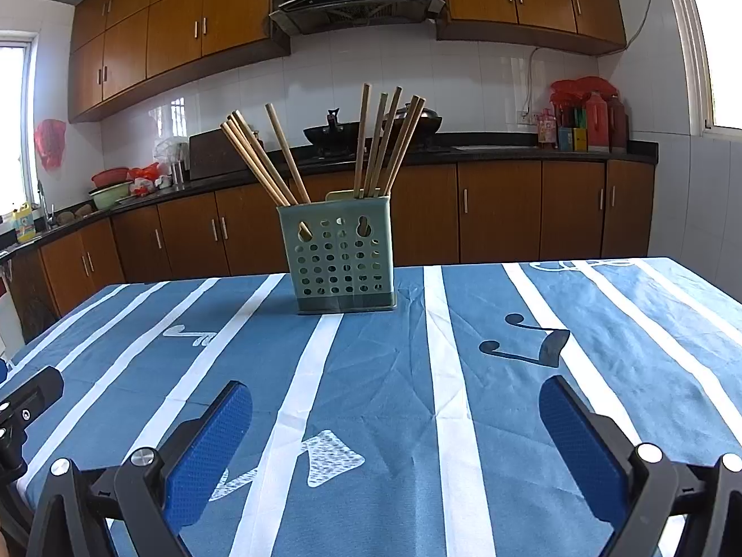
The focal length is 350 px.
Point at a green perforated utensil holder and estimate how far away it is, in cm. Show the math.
Pixel: (342, 270)
Edges: (287, 255), (391, 248)
Apparent size = √((391 - 287)² + (255 - 248)²) = 104 px
True size ≈ 13.1 cm
Distance from the camera = focal length · true size / apparent size = 350 · 13.1 / 104 = 44.1 cm
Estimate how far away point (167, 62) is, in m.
1.376
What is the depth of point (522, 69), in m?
1.823
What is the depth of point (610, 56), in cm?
160.5
